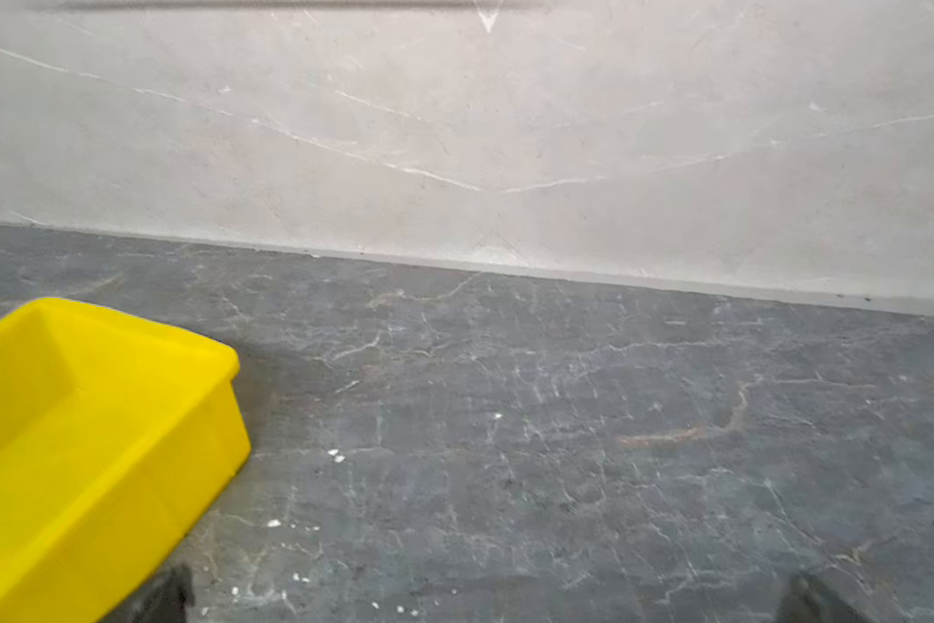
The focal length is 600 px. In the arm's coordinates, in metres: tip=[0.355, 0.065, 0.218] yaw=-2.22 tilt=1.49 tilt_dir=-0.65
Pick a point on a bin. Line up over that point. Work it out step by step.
Bin: at (214, 453)
Where the gripper would land: below the picture
Error right in the picture ≈ -0.163 m
Error up in the picture ≈ 0.193 m
Picture right, in the arm's axes = (cos(yaw), sin(yaw)) = (cos(-2.22), sin(-2.22)) = (-0.605, -0.797)
Picture up, in the arm's axes = (-sin(yaw), cos(yaw)) = (0.797, -0.605)
Move = error right × picture right + error up × picture up = -0.163 × (-0.605, -0.797) + 0.193 × (0.797, -0.605) = (0.252, 0.013) m
Target = tip + move = (0.355, 0.065) + (0.252, 0.013) = (0.607, 0.078) m
Distance to move = √(0.252² + 0.013²) = 0.252 m
Lined up already (within 0.02 m)? 0.252 ≥ 0.02, so no
